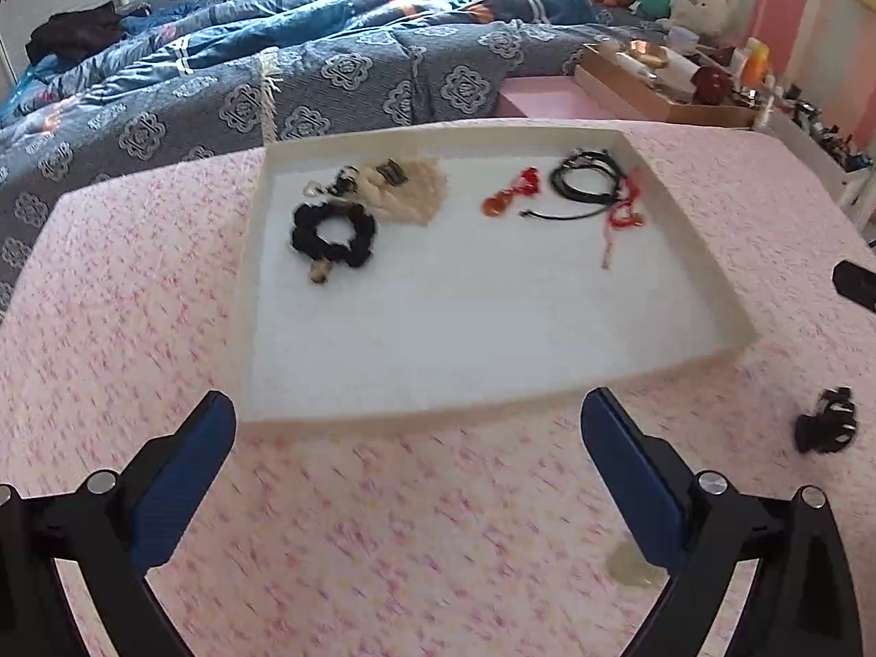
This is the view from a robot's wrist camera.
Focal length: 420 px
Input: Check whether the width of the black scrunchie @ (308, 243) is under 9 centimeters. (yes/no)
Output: Yes.
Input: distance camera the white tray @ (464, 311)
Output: Roughly 26.6 centimeters from the viewpoint.
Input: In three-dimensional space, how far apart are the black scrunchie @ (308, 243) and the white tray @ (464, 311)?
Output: Around 11.2 centimeters.
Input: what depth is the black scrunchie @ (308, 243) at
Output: The camera is 27.8 centimeters from the black scrunchie @ (308, 243).
